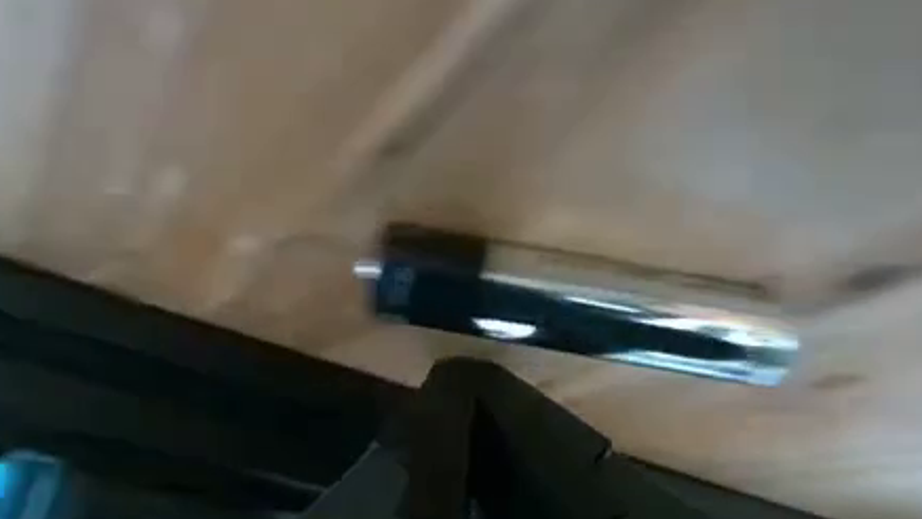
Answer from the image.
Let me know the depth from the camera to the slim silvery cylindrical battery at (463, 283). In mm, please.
75 millimetres
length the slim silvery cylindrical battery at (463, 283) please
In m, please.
0.052 metres
